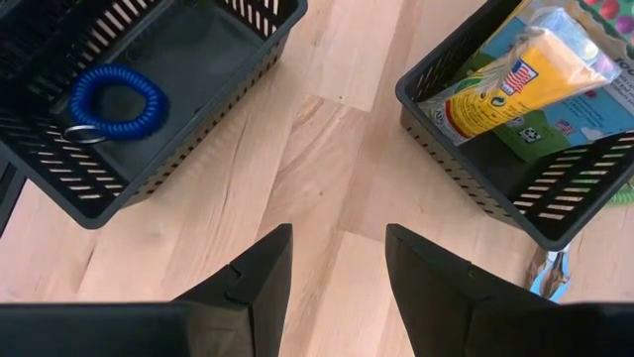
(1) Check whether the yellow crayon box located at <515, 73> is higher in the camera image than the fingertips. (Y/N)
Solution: Y.
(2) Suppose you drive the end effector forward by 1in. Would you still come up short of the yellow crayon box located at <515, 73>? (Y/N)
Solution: Y
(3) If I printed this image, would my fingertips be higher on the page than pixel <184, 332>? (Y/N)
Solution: Y.
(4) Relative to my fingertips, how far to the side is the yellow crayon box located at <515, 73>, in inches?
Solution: From here, 2.8in to the right.
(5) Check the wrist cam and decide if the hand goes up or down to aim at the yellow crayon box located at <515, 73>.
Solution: Up from the camera's view.
